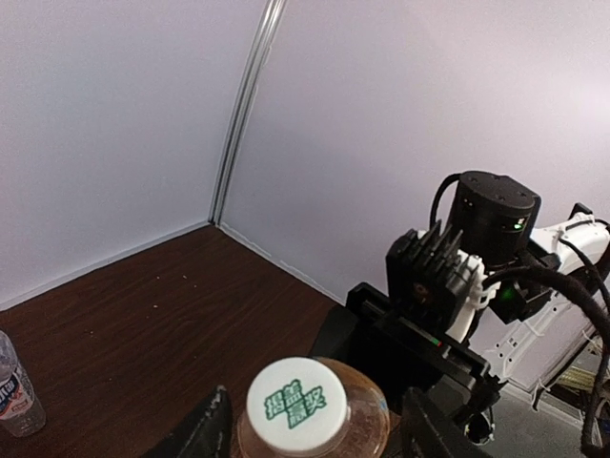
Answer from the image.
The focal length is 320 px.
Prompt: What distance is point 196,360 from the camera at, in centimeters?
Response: 48.2

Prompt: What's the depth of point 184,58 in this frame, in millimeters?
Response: 552

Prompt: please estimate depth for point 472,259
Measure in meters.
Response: 0.128

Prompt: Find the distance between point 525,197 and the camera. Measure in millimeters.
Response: 181

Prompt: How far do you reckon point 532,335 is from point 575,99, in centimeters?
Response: 46.2

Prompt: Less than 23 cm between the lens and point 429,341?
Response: Yes

